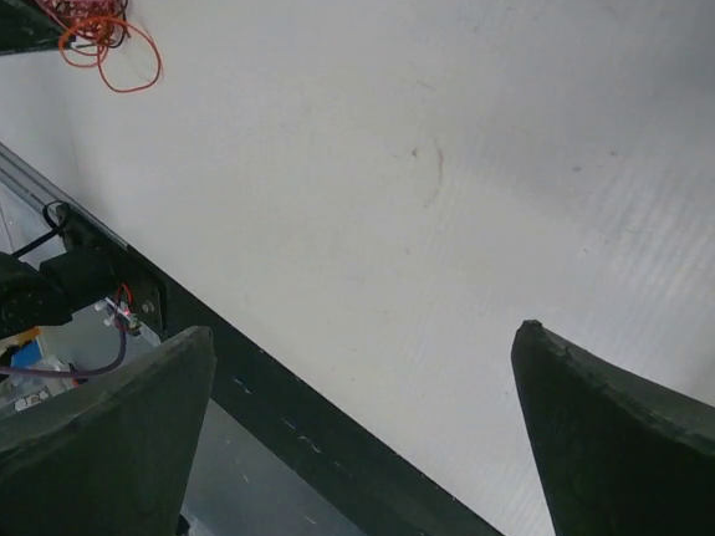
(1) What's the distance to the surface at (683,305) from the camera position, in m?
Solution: 0.232 metres
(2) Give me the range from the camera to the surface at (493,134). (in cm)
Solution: 25.7 centimetres
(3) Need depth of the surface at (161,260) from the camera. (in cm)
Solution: 53.0 centimetres
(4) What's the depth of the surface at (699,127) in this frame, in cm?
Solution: 20.2 centimetres
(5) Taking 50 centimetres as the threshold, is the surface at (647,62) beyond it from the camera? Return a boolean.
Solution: false
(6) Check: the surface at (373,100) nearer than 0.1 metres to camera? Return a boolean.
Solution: false
